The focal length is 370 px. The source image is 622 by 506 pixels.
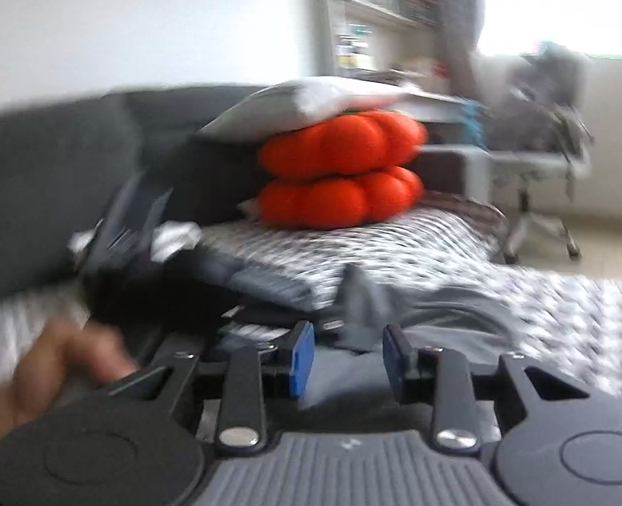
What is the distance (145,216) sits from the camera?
0.210 meters

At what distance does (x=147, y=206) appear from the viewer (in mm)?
214

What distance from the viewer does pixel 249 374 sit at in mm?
83

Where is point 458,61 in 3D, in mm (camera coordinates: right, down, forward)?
(869, -1158, 1905)

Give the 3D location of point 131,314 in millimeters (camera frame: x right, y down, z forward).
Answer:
(-104, 36, 196)

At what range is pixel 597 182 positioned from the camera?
1.691 m

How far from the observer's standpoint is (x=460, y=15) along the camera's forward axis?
176.6cm

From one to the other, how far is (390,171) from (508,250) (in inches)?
38.15

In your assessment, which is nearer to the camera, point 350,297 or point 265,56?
point 350,297

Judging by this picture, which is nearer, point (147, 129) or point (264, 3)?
point (147, 129)

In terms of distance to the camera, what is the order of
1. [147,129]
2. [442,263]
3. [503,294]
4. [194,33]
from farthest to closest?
[194,33] → [147,129] → [442,263] → [503,294]

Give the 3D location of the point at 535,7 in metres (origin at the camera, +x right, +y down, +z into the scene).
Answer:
(1.347, -1.518, 1.611)

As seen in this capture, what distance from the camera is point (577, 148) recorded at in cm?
127.2

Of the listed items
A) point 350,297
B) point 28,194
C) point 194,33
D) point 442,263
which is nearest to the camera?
point 350,297

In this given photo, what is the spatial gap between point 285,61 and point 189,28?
1.486ft

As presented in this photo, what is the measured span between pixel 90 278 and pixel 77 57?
3.364 feet

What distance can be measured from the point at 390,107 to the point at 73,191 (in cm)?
79.3

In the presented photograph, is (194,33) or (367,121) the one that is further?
(194,33)

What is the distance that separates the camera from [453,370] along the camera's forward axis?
0.081 m

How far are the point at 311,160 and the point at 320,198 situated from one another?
0.267 feet

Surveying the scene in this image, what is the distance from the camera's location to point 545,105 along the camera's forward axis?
4.295ft

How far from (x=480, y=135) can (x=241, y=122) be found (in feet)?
4.851

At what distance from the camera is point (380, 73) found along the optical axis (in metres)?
1.412
